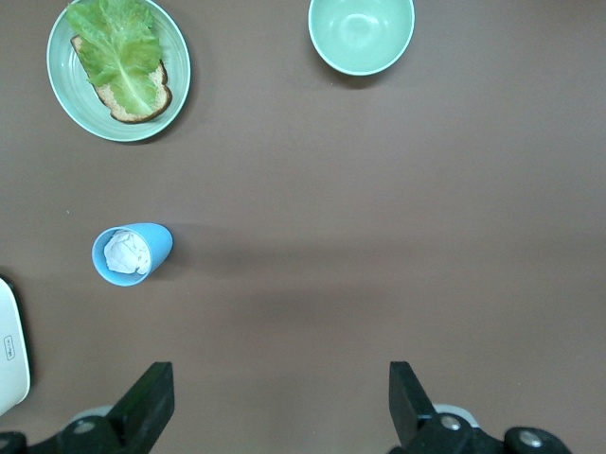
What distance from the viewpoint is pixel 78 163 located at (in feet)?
1.80

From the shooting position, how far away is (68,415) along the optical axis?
2.061 ft

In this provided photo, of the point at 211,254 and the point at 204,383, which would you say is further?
the point at 204,383

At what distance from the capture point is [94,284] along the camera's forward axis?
0.58m

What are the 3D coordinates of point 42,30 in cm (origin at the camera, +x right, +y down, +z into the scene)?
(-37.4, -28.4, 51.7)

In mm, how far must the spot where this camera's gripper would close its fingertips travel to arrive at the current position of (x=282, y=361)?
464

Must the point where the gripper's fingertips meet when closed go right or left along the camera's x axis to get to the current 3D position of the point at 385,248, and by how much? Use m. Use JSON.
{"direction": "right", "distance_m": 0.133}

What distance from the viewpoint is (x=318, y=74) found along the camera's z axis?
520 millimetres

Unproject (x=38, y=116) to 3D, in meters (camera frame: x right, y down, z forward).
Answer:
(-0.396, -0.169, 0.538)

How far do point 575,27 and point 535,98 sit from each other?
10.2 cm

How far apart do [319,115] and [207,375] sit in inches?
17.91

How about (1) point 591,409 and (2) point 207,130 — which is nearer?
(2) point 207,130

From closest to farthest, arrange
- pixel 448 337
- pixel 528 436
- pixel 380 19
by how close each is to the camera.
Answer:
pixel 528 436 → pixel 380 19 → pixel 448 337

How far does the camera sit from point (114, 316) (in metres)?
0.59

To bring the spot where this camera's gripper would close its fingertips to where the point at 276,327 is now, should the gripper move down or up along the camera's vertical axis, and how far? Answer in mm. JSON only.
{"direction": "down", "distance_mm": 93}

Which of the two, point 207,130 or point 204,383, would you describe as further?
point 204,383

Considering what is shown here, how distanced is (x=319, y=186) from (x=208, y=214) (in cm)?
17.4

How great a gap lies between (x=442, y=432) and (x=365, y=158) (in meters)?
0.47

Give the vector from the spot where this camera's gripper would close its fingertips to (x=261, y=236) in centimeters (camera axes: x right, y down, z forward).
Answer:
(-5.7, -5.3, 40.0)

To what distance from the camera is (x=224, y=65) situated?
1.709 ft

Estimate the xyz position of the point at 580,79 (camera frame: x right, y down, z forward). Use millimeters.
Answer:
(389, -214, 515)

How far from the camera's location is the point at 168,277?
0.58 meters

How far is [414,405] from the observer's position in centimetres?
11.6

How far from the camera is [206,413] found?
62.2 centimetres

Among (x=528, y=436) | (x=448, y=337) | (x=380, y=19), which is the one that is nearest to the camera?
(x=528, y=436)

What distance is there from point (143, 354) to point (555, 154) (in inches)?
28.09
